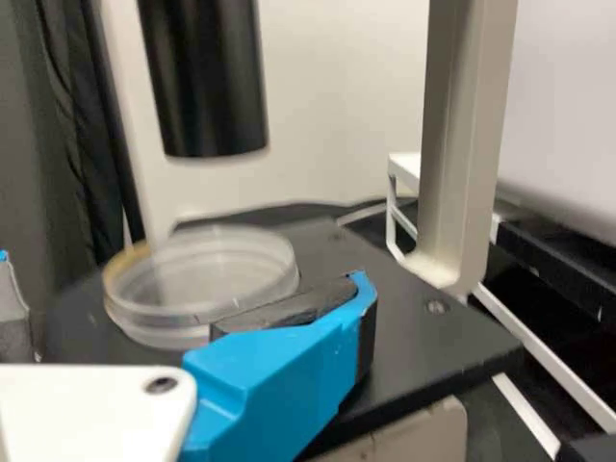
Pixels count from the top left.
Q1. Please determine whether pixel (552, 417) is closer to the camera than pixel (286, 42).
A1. Yes

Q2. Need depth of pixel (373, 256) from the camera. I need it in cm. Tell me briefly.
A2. It's roughly 25 centimeters from the lens.

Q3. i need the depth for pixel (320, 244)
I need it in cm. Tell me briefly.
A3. I'd estimate 27 centimeters.

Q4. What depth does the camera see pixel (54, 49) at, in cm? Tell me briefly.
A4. The camera is 76 centimeters from pixel (54, 49).

